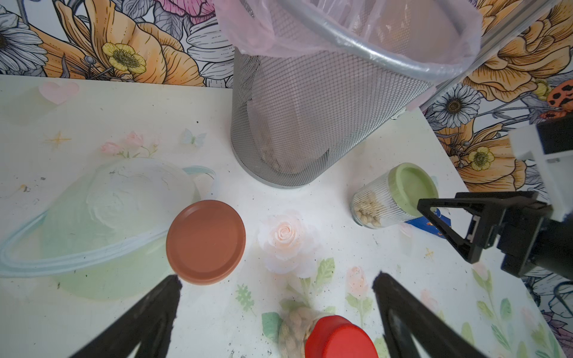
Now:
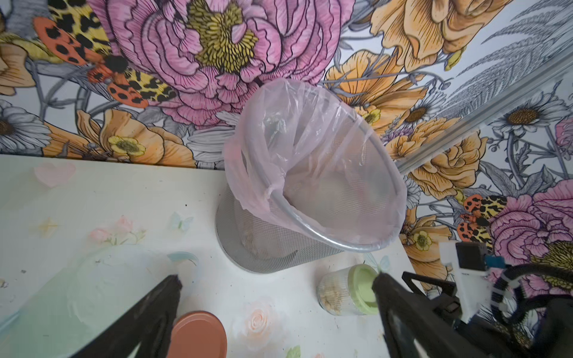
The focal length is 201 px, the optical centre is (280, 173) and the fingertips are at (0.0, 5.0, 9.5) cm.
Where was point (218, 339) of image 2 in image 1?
[234, 225]
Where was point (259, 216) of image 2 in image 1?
[263, 53]
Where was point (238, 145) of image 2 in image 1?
out of view
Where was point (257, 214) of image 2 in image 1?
[261, 52]
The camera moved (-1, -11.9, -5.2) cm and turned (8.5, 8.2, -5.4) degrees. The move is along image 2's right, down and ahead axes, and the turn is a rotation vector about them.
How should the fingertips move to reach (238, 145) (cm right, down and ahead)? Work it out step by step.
Same point in image 1: out of view, so can't triangulate
Estimated depth ≈ 25.0 cm
Right of the camera ≈ -5.2 cm
Down from the camera ≈ -3.2 cm
From the fingertips = (right, down, depth) − fingertips = (-5.2, -3.2, 25.0) − (0.0, 5.0, 9.5) = (-5.2, -8.2, 15.5) cm
Between the fingers? no
